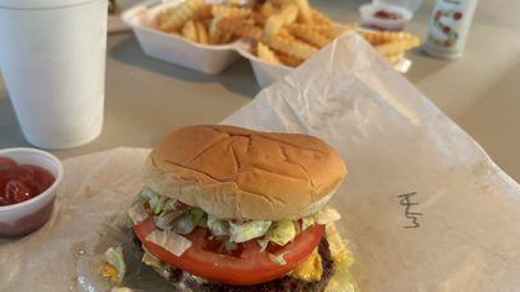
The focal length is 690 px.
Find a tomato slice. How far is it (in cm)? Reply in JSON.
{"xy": [237, 260], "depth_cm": 37.4}
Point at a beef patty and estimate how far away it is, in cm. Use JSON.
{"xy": [261, 291], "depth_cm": 38.1}
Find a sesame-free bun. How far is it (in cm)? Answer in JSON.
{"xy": [244, 172], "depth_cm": 37.8}
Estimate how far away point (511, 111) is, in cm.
55.2
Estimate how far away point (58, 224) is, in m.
0.438
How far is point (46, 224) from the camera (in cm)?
43.8
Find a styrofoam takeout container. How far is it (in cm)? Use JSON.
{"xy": [198, 51], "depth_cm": 60.1}
